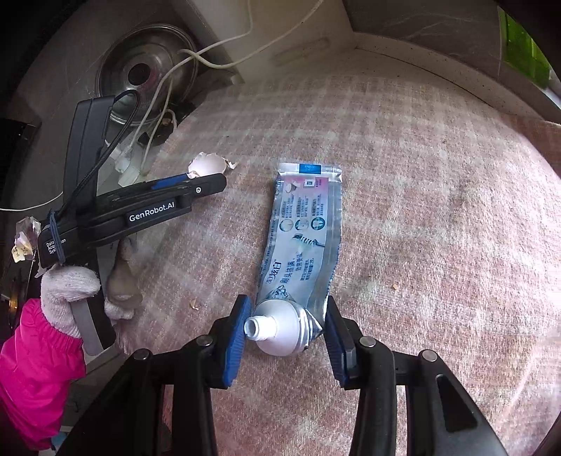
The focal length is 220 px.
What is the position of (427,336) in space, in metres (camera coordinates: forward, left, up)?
(0.098, -0.085, -0.055)

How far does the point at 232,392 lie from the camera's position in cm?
12.4

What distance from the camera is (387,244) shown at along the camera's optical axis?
0.139 m

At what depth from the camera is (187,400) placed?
0.045 meters

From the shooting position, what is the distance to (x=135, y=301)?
0.507ft

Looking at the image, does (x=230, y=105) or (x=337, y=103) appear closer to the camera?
(x=337, y=103)

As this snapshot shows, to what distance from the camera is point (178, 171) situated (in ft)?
0.930

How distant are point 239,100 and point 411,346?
40.5cm

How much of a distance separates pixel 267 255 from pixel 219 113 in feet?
1.006

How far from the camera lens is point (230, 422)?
0.112m

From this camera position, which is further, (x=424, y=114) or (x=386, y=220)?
(x=424, y=114)

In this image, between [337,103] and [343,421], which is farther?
[337,103]

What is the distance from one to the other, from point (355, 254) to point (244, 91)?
0.346 m

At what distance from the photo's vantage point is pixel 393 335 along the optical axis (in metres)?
0.107

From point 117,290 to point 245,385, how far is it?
0.421 feet

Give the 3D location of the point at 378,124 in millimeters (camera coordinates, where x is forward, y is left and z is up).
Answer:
(190, -102, 127)

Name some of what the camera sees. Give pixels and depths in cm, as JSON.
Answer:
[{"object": "squashed silver toothpaste tube", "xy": [302, 246], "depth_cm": 14.5}]

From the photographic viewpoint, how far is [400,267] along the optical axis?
124 mm
